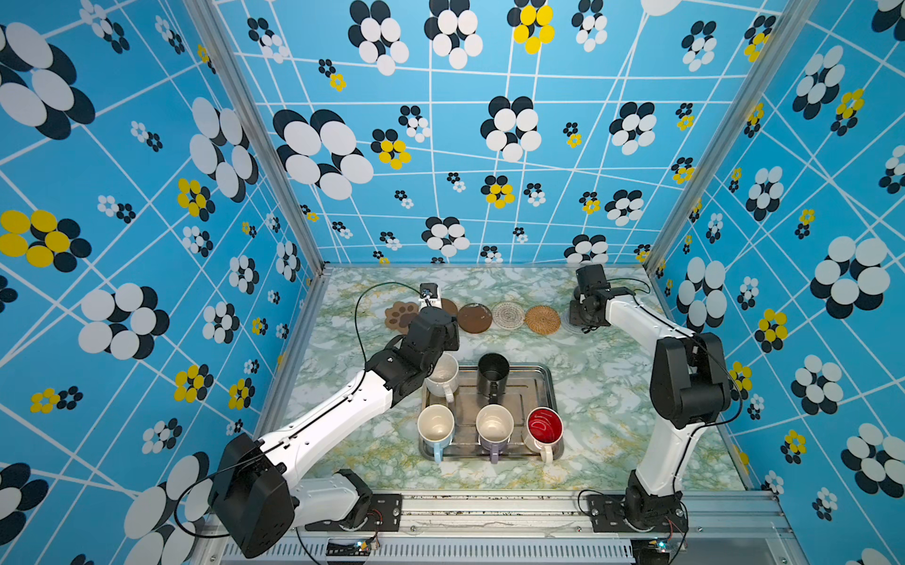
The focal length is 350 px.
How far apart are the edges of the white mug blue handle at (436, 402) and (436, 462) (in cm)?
12.3
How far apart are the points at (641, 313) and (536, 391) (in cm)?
40.0
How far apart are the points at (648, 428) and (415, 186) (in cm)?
91.3
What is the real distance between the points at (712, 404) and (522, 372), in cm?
49.9
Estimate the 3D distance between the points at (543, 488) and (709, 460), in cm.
40.8
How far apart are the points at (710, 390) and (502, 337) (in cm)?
58.2
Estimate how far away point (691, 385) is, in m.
0.517
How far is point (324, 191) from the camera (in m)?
1.046
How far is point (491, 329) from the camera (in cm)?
106.4
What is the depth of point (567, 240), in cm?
119.4
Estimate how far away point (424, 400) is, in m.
0.911
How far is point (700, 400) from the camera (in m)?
0.518
